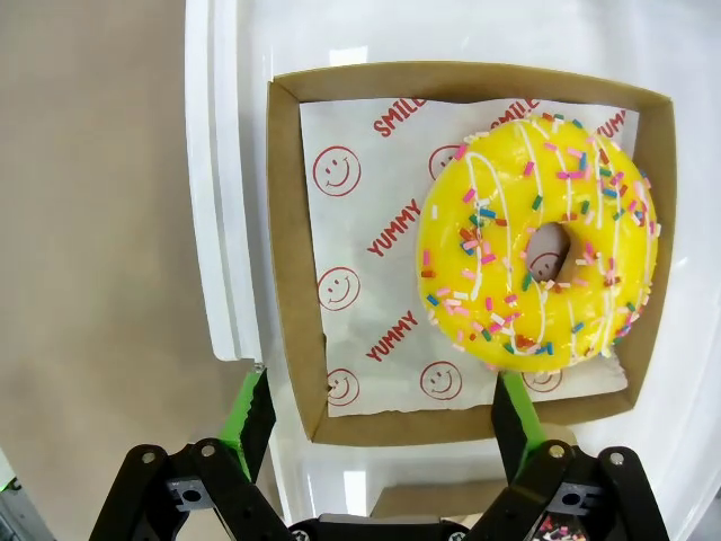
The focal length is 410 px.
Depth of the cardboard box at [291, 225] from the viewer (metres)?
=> 0.141 m
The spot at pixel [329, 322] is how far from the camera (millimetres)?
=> 165 mm
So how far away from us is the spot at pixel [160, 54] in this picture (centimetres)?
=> 14.2 cm
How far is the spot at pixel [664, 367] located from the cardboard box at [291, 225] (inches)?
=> 7.8 in
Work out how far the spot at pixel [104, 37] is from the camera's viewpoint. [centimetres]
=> 13.8 cm
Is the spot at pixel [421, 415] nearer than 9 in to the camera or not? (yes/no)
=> yes
